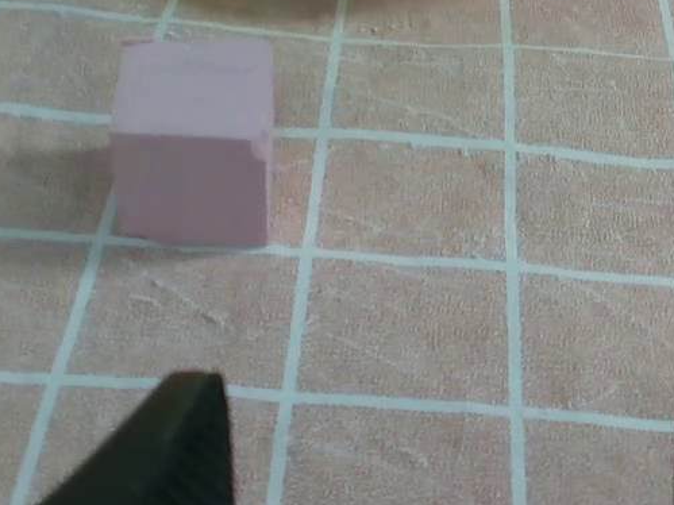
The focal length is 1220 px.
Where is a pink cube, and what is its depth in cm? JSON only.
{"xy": [193, 96], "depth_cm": 27.2}
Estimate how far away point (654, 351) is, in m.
0.271
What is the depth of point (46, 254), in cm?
28.2
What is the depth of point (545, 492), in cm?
24.4
